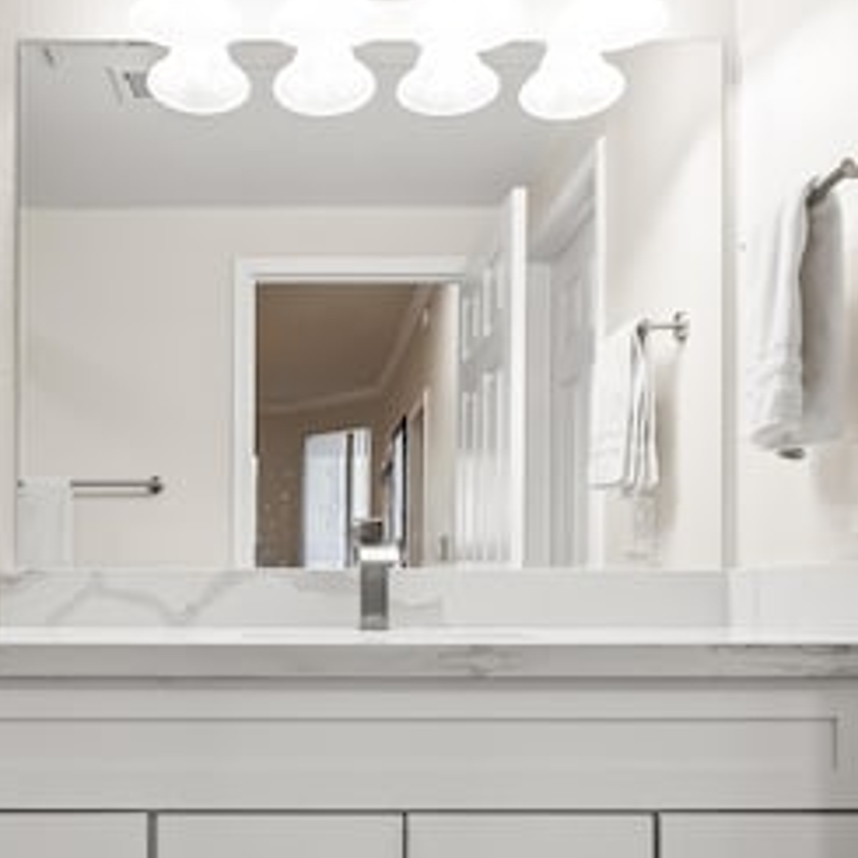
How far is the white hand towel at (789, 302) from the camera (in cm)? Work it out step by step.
Opposite edges: (809, 180), (789, 458)
True size ≈ 36.0 cm
Apparent size = √((809 - 789)² + (458 - 180)²) = 279 px
Focal length ≈ 1260 px
Depth = focal length × true size / apparent size = 1260 × 36.0 / 279 = 162.6 cm
